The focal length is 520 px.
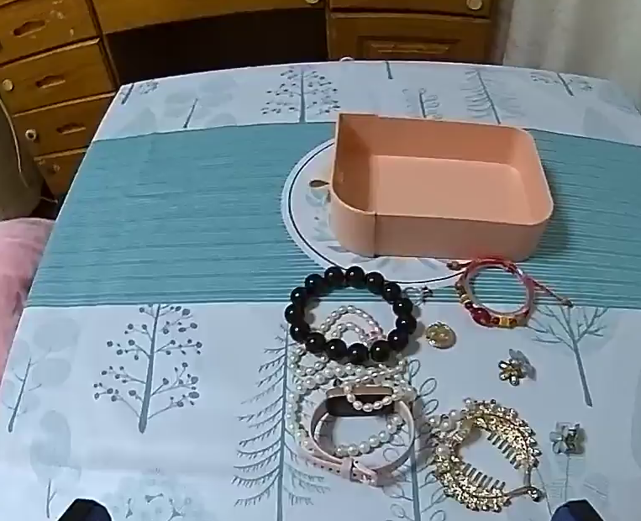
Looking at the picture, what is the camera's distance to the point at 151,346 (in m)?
0.370

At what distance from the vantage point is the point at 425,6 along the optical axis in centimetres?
96.3

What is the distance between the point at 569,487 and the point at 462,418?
0.087 metres

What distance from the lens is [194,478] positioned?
304mm

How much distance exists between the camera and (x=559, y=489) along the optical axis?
0.282m

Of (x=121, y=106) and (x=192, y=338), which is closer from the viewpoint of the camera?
(x=192, y=338)

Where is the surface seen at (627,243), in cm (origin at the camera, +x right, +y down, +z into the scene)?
(27.8, -2.7, 41.2)

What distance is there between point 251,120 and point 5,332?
412mm

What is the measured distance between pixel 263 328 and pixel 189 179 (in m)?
0.192

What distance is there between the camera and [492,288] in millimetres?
385

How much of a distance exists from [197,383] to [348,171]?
0.227 meters

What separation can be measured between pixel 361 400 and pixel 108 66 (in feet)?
3.506

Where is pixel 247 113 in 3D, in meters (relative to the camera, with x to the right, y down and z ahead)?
(-0.079, -0.165, 0.554)

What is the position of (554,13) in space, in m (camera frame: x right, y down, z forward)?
(0.345, -0.390, 0.664)

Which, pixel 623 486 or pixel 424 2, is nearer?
pixel 623 486

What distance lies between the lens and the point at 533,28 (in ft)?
2.673

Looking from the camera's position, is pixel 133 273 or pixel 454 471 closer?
pixel 454 471

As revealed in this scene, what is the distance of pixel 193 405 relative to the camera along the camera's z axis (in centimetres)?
33.7

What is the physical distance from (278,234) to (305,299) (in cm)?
7.8

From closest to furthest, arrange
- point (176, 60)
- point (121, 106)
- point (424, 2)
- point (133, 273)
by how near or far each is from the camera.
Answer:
point (133, 273) < point (121, 106) < point (424, 2) < point (176, 60)

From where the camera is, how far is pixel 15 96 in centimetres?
110.2

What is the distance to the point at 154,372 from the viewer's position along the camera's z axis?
355mm

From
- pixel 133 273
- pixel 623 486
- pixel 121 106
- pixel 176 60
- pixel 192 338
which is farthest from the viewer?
pixel 176 60
